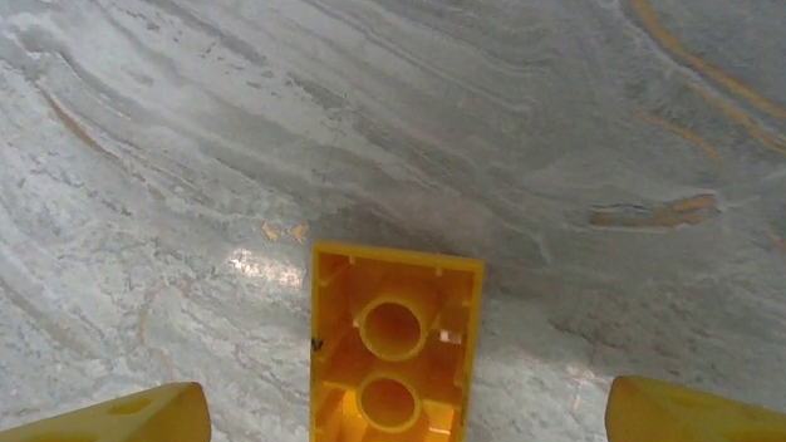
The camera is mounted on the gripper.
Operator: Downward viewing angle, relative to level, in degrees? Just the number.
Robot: 71
